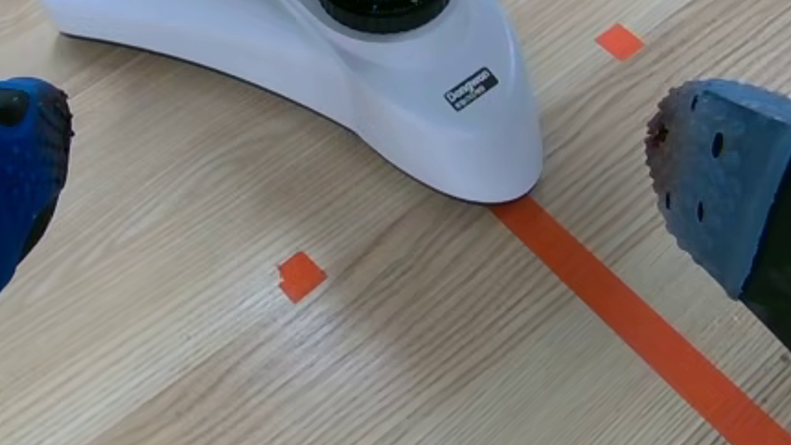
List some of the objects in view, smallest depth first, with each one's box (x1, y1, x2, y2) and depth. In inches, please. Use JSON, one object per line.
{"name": "orange tape square", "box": [280, 252, 326, 303], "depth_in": 13.1}
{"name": "orange tape square", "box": [596, 24, 644, 61], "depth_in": 15.2}

